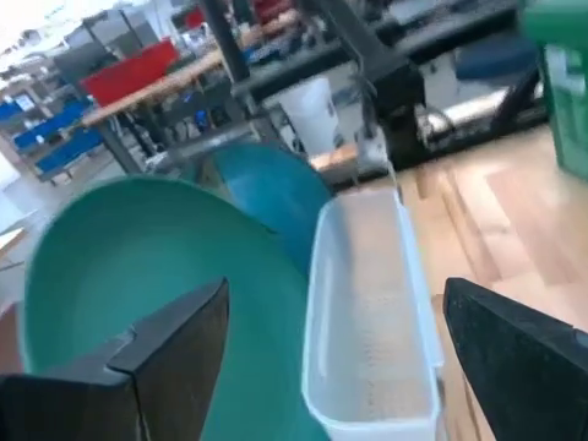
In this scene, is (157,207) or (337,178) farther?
(337,178)

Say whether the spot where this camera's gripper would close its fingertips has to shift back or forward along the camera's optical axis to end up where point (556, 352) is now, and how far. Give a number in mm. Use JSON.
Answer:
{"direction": "back", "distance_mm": 44}

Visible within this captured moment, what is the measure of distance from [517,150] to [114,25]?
14.088ft

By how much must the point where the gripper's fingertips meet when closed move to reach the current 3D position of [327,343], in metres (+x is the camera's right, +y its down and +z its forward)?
(0.008, 0.054, 0.128)

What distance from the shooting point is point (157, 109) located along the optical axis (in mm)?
3355

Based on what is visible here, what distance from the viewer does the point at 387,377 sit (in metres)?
0.309

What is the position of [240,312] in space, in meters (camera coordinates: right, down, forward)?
(-0.047, 0.081, 0.348)

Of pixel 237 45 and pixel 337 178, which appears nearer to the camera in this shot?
pixel 337 178

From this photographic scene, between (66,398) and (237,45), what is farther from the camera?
(237,45)

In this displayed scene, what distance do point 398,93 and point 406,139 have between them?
7.5cm

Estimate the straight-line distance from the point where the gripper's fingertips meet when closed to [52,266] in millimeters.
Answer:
192

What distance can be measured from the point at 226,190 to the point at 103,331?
0.196 meters

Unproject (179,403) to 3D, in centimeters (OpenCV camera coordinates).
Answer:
(-2.1, 3.4, 7.4)

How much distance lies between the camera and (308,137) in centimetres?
301.4

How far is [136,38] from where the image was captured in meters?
3.958

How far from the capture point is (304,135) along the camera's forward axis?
300.5 cm

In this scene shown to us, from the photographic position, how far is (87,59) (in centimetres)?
400.5

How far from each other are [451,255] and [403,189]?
0.174m

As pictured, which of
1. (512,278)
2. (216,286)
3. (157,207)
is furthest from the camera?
(512,278)

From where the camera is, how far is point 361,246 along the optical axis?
1.103 ft

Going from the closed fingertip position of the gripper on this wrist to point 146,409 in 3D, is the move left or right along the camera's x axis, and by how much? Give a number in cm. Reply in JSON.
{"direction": "left", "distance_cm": 3.5}

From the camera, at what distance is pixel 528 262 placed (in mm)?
381

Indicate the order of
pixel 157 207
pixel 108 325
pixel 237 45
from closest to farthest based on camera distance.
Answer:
1. pixel 108 325
2. pixel 157 207
3. pixel 237 45

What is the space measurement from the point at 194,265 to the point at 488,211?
1.136 ft

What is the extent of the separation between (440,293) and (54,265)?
33.6cm

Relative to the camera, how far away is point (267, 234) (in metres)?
0.397

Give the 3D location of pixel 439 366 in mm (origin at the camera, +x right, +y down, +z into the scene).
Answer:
(67, 67, 179)
